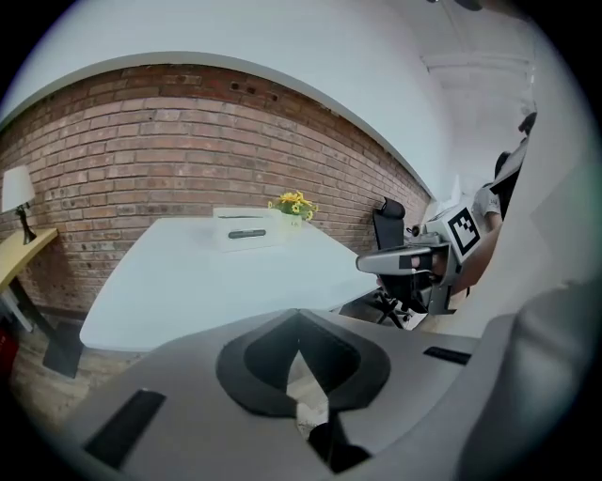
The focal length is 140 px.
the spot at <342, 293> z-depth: 13.3 inches
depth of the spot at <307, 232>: 27.5 inches
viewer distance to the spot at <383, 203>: 50.1 inches
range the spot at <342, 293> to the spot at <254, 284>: 8.5 inches
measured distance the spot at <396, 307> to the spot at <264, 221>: 55.8 inches
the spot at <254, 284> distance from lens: 12.1 inches
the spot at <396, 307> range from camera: 44.2 inches
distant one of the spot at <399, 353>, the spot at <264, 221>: the spot at <264, 221>
